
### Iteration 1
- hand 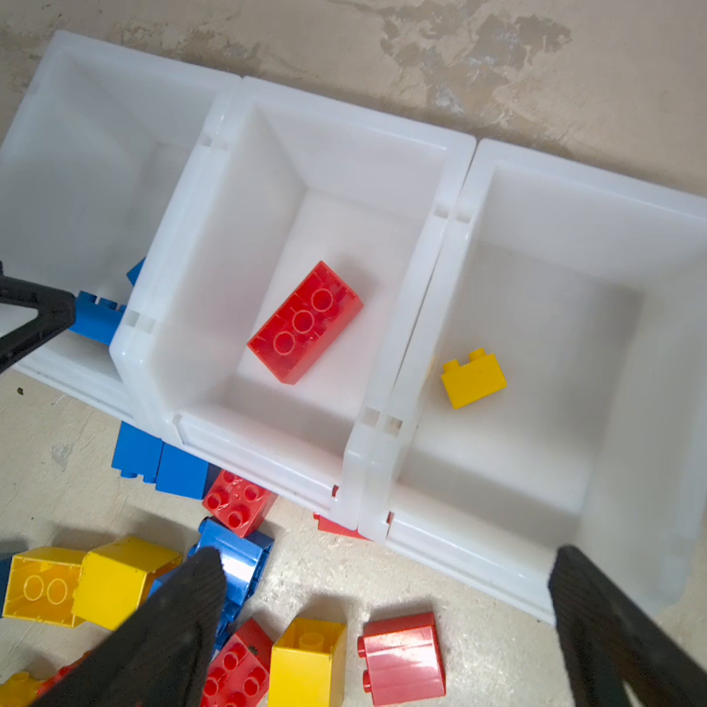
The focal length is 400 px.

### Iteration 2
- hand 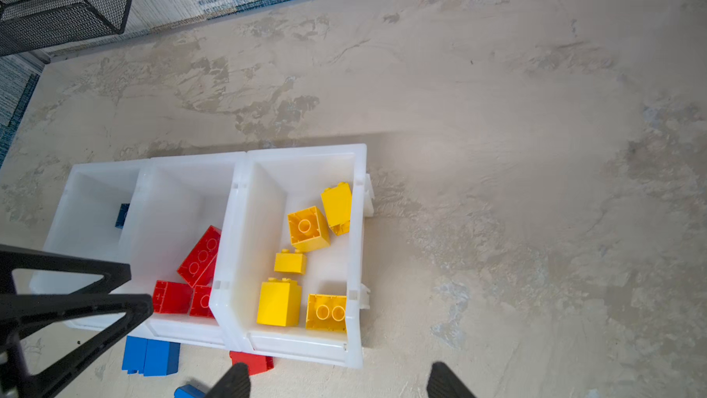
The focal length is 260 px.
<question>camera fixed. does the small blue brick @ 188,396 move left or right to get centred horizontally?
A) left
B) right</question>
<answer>B)</answer>
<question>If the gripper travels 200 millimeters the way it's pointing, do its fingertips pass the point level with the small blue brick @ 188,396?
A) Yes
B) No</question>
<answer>A)</answer>
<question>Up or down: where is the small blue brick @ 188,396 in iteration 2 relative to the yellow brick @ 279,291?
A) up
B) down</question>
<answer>B)</answer>
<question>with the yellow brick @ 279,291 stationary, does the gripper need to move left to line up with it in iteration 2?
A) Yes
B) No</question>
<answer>A)</answer>
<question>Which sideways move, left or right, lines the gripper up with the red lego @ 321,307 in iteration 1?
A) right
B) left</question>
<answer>B)</answer>
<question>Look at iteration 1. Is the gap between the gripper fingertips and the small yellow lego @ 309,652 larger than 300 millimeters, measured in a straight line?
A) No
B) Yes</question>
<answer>A)</answer>
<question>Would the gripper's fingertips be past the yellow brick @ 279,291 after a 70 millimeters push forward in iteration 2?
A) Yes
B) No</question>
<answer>B)</answer>
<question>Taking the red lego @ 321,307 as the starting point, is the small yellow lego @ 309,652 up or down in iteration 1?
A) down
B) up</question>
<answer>A)</answer>
